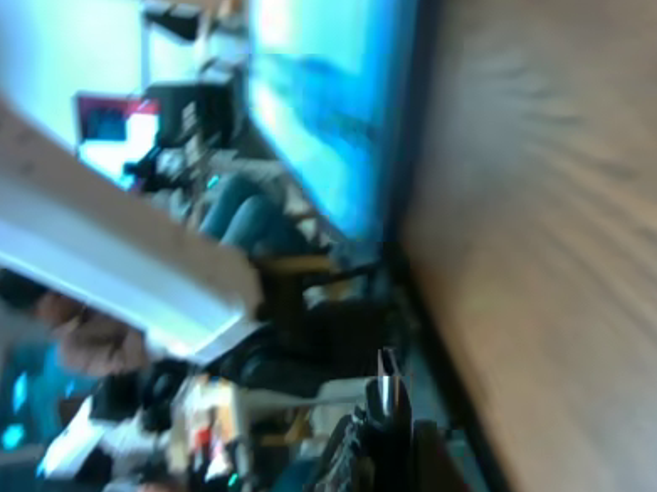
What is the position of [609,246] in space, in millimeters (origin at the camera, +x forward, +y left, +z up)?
(257, -141, 0)

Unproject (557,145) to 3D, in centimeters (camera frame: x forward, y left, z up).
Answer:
(29.5, -13.0, 5.7)

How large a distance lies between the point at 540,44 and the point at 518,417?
228 mm

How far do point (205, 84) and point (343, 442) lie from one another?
3.768 metres

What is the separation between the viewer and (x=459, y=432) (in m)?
0.371

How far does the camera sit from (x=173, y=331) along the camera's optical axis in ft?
1.123

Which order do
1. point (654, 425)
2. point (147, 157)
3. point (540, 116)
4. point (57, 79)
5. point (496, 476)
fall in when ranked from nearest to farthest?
1. point (654, 425)
2. point (540, 116)
3. point (496, 476)
4. point (147, 157)
5. point (57, 79)

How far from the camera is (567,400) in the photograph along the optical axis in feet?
0.934

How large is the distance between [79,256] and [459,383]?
10.31 inches

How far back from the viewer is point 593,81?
0.266m

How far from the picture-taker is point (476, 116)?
1.234 feet

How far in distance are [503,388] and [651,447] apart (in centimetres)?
11.7

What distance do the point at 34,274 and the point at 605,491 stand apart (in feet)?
1.011

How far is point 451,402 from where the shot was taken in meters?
0.383

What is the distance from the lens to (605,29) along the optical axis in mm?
259

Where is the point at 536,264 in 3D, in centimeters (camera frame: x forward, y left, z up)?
(31.1, -12.4, -1.1)

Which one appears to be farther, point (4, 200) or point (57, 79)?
point (57, 79)

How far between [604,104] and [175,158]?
283.1cm

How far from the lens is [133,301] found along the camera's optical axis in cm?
32.1

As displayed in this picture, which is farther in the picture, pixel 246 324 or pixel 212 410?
pixel 212 410

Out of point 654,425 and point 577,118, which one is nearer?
point 654,425

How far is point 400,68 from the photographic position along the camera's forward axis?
459 mm

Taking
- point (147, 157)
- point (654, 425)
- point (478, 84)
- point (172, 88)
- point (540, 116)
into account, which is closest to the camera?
point (654, 425)
